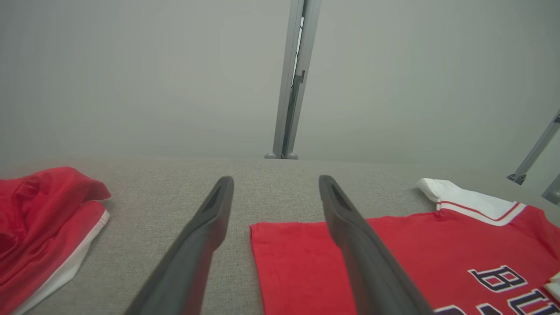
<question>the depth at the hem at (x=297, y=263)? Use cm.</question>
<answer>Around 20.3 centimetres</answer>
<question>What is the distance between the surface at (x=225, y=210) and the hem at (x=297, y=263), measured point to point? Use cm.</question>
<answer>Around 14.2 centimetres</answer>
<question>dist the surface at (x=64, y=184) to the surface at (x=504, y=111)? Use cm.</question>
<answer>Around 111.6 centimetres</answer>
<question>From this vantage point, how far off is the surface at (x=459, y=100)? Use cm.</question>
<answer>Around 67.4 centimetres</answer>
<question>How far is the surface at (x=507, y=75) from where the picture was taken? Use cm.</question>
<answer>Around 64.0 centimetres</answer>
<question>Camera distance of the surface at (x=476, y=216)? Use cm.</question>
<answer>Around 28.7 centimetres</answer>
